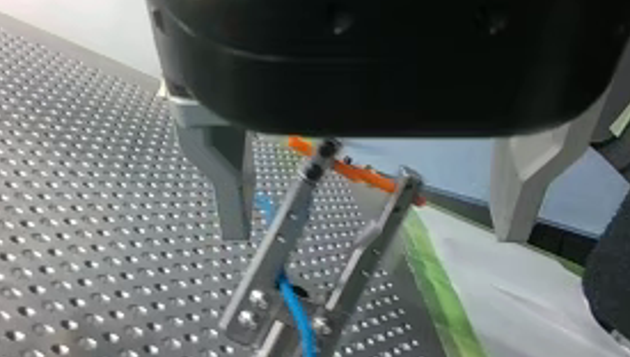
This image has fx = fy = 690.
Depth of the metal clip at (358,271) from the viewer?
Approx. 18.8 cm
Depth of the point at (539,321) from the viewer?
Approx. 67.3 cm
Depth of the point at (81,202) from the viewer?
Approx. 45.0 cm
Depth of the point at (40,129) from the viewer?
Approx. 52.6 cm
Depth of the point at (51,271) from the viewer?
Approx. 36.8 cm
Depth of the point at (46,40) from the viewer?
Approx. 74.4 cm
